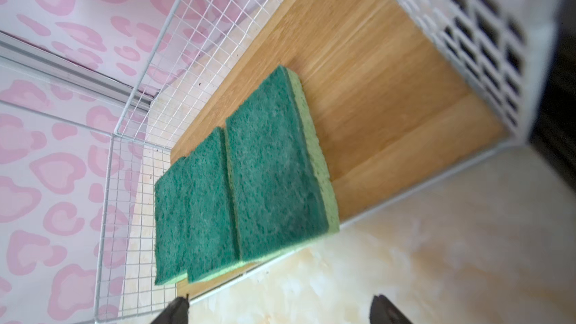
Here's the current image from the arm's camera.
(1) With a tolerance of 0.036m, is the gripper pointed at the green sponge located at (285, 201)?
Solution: Yep.
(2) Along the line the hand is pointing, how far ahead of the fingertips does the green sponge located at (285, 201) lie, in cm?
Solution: 5.8cm in the pointing direction.
